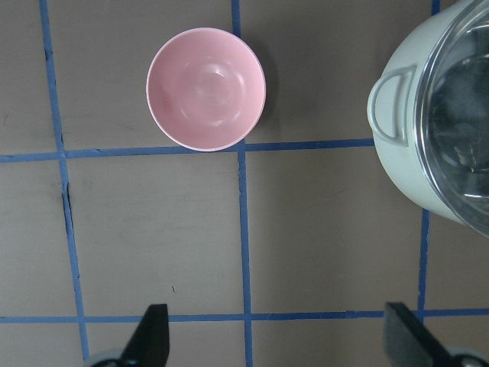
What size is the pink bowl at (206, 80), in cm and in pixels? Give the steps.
Real size ≈ 13.3 cm
Edge pixels: (205, 28), (205, 151)
Size in the image = 151 - 28 = 123 px
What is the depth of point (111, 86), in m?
0.452
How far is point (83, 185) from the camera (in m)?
0.474
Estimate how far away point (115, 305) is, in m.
0.501
